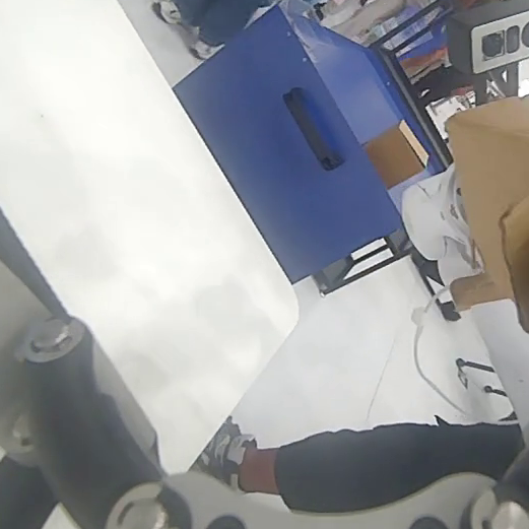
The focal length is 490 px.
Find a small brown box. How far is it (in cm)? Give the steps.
Pixel: (398, 157)
Endpoints: (375, 168), (418, 142)
Size in the image = sqrt((418 - 375)**2 + (168 - 142)**2) = 50 px
Real size ~ 8.4 cm
Distance from the camera = focal length * real size / size in the image = 490 * 8.4 / 50 = 82.3 cm
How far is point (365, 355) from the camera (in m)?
2.24
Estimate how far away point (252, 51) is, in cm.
78.4
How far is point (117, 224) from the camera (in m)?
0.47
